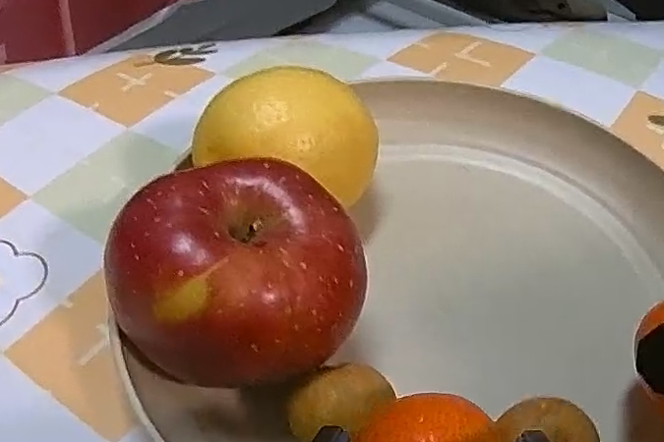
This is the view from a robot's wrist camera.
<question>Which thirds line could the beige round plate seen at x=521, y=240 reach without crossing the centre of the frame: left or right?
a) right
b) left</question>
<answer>a</answer>
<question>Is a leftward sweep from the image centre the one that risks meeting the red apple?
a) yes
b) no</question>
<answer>a</answer>
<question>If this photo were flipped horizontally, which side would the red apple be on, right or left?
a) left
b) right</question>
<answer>b</answer>
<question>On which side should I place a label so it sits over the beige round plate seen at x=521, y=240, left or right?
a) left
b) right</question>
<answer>b</answer>
